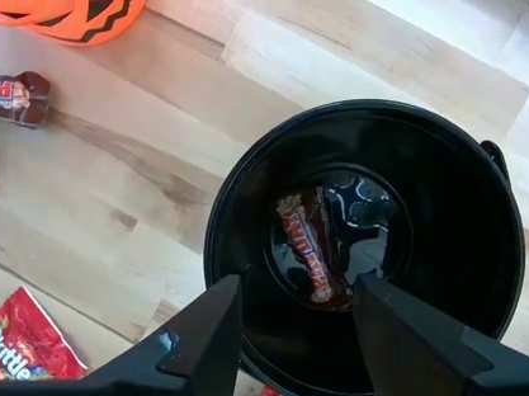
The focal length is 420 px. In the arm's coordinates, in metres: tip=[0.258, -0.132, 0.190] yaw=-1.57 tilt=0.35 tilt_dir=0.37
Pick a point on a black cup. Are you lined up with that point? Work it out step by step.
Black cup: pixel (379, 140)
Where the gripper would land: (320, 245)
Gap right in the picture ~ 0.033 m
Gap up in the picture ~ 0.062 m
Picture right, in the arm's axes = (cos(yaw), sin(yaw)) = (cos(-1.57), sin(-1.57)) = (0.001, -1.000)
Picture up, in the arm's axes = (-sin(yaw), cos(yaw)) = (1.000, 0.001)
Move = gap right * picture right + gap up * picture up = 0.033 * (0.001, -1.000) + 0.062 * (1.000, 0.001) = (0.062, -0.033) m
Target = tip + move = (0.258, -0.132) + (0.062, -0.033) = (0.320, -0.165) m
Distance to move = sqrt(0.062**2 + (-0.033)**2) = 0.070 m
Lined up (within 0.02 m)? 0.070 >= 0.02, so no
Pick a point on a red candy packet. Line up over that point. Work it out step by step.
Red candy packet: pixel (22, 349)
Where the gripper would land: (320, 245)
Gap right in the picture ~ -0.224 m
Gap up in the picture ~ -0.081 m
Picture right, in the arm's axes = (cos(yaw), sin(yaw)) = (cos(-1.57), sin(-1.57)) = (0.001, -1.000)
Picture up, in the arm's axes = (-sin(yaw), cos(yaw)) = (1.000, 0.001)
Move = gap right * picture right + gap up * picture up = -0.224 * (0.001, -1.000) + (-0.081) * (1.000, 0.001) = (-0.081, 0.224) m
Target = tip + move = (0.258, -0.132) + (-0.081, 0.224) = (0.177, 0.092) m
Distance to move = sqrt((-0.081)**2 + 0.224**2) = 0.238 m
Lined up before moving (within 0.02 m)? 0.238 >= 0.02, so no
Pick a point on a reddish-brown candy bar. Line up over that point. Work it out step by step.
Reddish-brown candy bar: pixel (301, 208)
Where the gripper would land: (320, 245)
Gap right in the picture ~ -0.013 m
Gap up in the picture ~ 0.025 m
Picture right, in the arm's axes = (cos(yaw), sin(yaw)) = (cos(-1.57), sin(-1.57)) = (0.001, -1.000)
Picture up, in the arm's axes = (-sin(yaw), cos(yaw)) = (1.000, 0.001)
Move = gap right * picture right + gap up * picture up = -0.013 * (0.001, -1.000) + 0.025 * (1.000, 0.001) = (0.025, 0.013) m
Target = tip + move = (0.258, -0.132) + (0.025, 0.013) = (0.283, -0.119) m
Distance to move = sqrt(0.025**2 + 0.013**2) = 0.028 m
Lined up before moving (within 0.02 m)? 0.028 >= 0.02, so no
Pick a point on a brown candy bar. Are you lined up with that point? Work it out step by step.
Brown candy bar: pixel (5, 97)
Where the gripper would land: (320, 245)
Gap right in the picture ~ -0.221 m
Gap up in the picture ~ 0.105 m
Picture right, in the arm's axes = (cos(yaw), sin(yaw)) = (cos(-1.57), sin(-1.57)) = (0.001, -1.000)
Picture up, in the arm's axes = (-sin(yaw), cos(yaw)) = (1.000, 0.001)
Move = gap right * picture right + gap up * picture up = -0.221 * (0.001, -1.000) + 0.105 * (1.000, 0.001) = (0.105, 0.221) m
Target = tip + move = (0.258, -0.132) + (0.105, 0.221) = (0.363, 0.089) m
Distance to move = sqrt(0.105**2 + 0.221**2) = 0.245 m
Lined up (within 0.02 m)? 0.245 >= 0.02, so no
